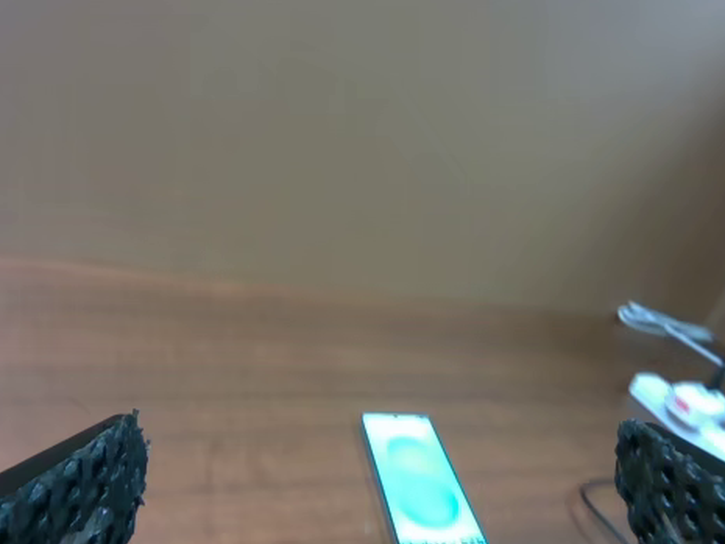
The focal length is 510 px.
| up/down move to align with the phone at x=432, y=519 (tool frame) | Down 0.259 m. |
| the phone side relative to gripper (left/right) | Right. |
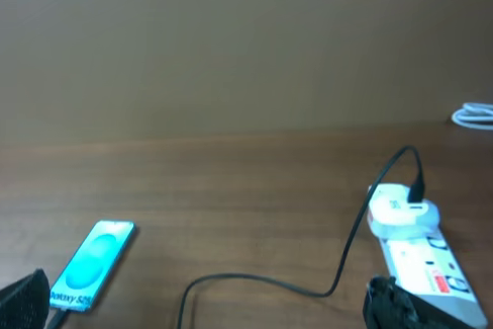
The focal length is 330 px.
| the phone side relative to gripper (left/right) | Left. |
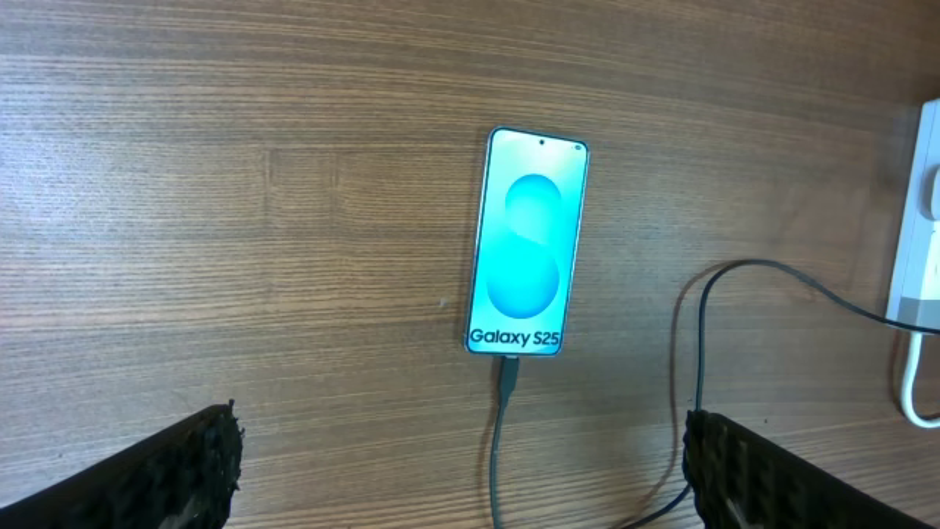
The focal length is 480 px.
| the phone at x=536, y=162 side relative to gripper (left/right) | Right. |
